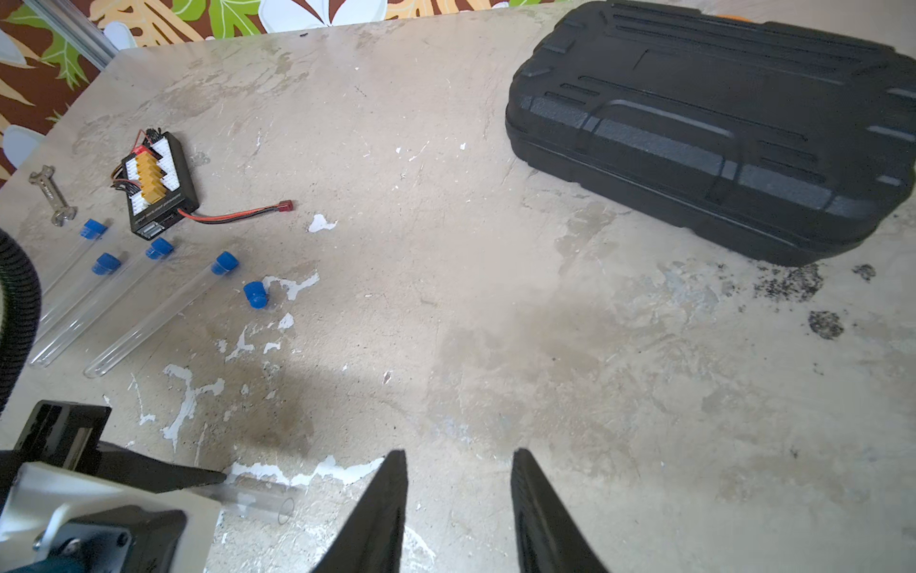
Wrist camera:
[INFO] lateral gap from the gripper to the test tube near (182, 297) (centimeters): left: 27.6
[INFO] the blue stopper near (255, 293) left-right relation to gripper: left
[INFO] offset from gripper axis to the black case near (739, 128) (centimeters): right: 17.4 and up: 8.0
[INFO] end effector advance needed to reach the test tube near (182, 297) (centimeters): 21.8
